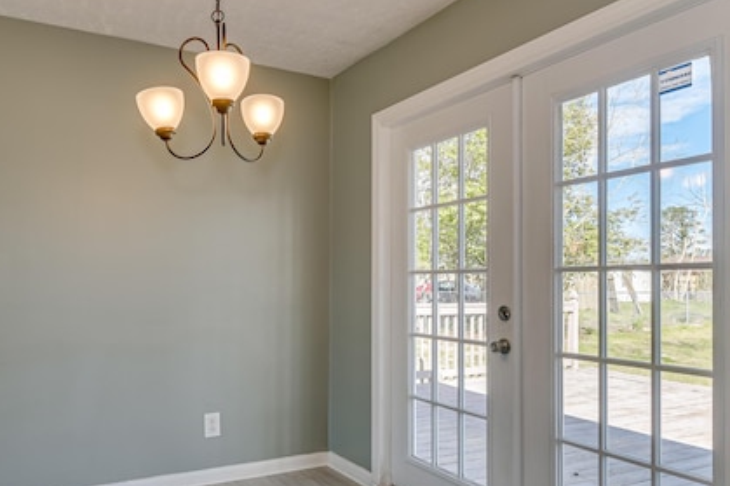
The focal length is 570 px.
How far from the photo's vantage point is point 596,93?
221cm

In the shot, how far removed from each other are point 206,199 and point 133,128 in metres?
0.55

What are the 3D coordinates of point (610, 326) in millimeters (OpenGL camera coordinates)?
(864, -301, -2117)

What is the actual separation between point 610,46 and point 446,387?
5.36ft

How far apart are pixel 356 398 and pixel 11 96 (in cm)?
246

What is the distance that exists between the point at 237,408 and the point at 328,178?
5.01ft

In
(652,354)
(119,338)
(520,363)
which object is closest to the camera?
(652,354)

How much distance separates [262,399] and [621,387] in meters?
2.03

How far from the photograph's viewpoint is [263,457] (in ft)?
11.0

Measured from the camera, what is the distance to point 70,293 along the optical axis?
2836 millimetres

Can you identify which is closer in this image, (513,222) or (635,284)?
(635,284)

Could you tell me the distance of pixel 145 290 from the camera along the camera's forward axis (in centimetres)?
303

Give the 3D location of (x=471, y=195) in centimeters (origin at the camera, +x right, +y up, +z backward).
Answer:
(48, 21, -273)

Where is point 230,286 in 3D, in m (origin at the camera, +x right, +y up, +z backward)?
(-0.79, -0.26, -3.31)

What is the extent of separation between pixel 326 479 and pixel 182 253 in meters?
1.56

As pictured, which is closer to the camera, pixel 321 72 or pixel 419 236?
pixel 419 236

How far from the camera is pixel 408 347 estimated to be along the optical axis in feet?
10.2

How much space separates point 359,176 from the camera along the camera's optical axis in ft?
11.3

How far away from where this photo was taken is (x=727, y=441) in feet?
5.81

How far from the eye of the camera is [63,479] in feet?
9.09

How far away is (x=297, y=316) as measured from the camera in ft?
11.6

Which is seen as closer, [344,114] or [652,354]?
[652,354]

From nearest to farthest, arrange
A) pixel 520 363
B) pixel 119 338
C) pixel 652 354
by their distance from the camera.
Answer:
pixel 652 354 → pixel 520 363 → pixel 119 338
